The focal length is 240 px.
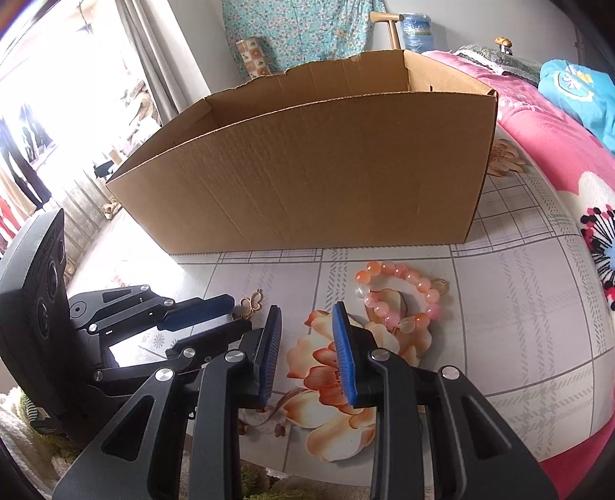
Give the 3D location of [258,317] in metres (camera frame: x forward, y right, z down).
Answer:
(0.167, -0.034, 0.047)

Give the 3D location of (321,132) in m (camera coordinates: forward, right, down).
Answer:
(0.103, 0.008, -0.059)

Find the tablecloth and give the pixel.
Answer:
(519, 307)

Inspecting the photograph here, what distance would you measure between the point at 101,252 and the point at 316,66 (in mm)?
2056

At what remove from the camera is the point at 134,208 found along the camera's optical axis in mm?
180

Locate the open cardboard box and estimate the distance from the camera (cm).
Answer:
(318, 173), 12.5 cm

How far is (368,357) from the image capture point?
3.10 inches

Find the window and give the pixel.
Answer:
(46,127)

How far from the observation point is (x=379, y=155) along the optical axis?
0.11 meters

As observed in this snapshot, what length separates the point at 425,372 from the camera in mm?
71

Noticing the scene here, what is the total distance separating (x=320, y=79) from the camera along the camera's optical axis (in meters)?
0.25

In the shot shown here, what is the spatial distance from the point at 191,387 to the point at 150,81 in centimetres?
205.7

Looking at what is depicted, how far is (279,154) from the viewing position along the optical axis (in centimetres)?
11.8

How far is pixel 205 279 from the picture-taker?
0.21 metres

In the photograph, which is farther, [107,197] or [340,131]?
[107,197]

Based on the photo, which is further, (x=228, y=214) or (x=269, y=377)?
(x=228, y=214)

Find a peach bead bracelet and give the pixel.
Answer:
[400,296]

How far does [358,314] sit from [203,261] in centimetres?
15.8

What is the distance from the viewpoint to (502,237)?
13.4 centimetres

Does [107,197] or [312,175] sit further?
[107,197]

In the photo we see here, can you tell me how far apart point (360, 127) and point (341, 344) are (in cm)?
9.7
